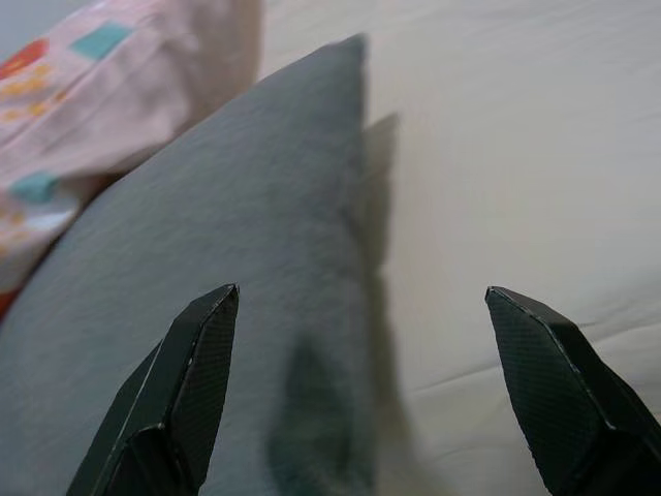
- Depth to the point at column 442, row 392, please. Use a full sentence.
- Looking through the camera, the point at column 442, row 392 is about 213 mm away.
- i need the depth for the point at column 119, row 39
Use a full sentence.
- The depth of the point at column 119, row 39 is 296 mm.
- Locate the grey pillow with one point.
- column 263, row 248
